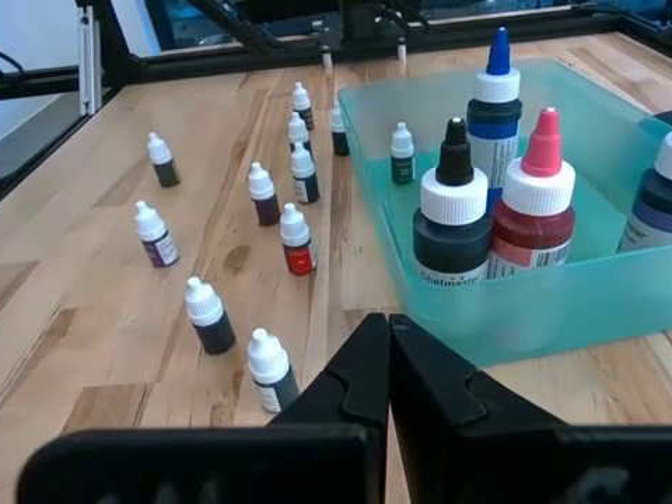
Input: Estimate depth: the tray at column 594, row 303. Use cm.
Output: About 20.3 cm.
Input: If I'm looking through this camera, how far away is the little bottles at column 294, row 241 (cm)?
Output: About 28.3 cm.
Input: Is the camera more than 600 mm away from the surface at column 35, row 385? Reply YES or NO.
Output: NO.
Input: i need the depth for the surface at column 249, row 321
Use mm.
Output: About 271 mm.
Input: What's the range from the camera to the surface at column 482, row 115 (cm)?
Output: About 28.6 cm.
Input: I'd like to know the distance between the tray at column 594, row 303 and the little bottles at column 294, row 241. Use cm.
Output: About 16.6 cm.
